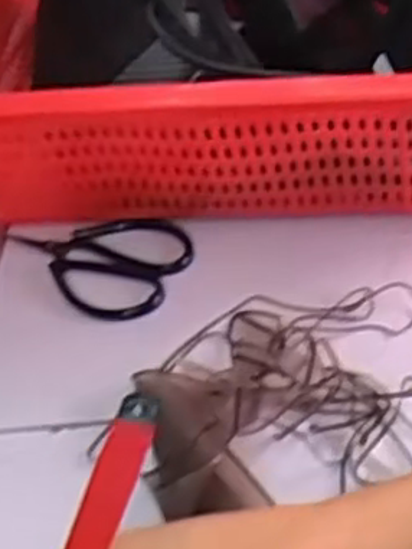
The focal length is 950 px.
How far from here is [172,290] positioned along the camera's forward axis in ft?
1.724

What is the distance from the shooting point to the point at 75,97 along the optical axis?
0.459 metres

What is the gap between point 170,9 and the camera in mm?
563

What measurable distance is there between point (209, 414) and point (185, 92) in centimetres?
15.2

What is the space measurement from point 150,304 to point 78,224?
8.8cm

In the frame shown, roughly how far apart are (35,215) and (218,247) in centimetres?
11.3

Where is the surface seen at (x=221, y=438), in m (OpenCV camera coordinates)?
(0.007, 0.075, 0.434)

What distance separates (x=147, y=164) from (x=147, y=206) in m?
0.039

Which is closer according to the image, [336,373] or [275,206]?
[336,373]

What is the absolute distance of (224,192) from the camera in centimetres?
52.1

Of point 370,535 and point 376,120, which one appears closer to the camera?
point 370,535

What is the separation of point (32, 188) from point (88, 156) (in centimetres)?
4.8

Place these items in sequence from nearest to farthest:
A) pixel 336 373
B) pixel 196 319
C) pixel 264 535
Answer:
pixel 264 535 → pixel 336 373 → pixel 196 319

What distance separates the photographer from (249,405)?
448 mm

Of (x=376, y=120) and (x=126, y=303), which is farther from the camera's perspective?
(x=126, y=303)

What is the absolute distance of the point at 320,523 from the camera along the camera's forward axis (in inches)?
12.01

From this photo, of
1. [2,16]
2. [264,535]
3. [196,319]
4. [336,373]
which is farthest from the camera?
[2,16]

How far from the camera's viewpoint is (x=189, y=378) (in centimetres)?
46.3

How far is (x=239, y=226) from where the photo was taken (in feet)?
1.790

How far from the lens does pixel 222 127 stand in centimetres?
47.4

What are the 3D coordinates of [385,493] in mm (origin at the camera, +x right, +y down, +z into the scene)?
(61, 74, 318)

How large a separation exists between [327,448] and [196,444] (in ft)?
0.197

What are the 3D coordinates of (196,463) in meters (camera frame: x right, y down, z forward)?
(-0.004, 0.085, 0.430)
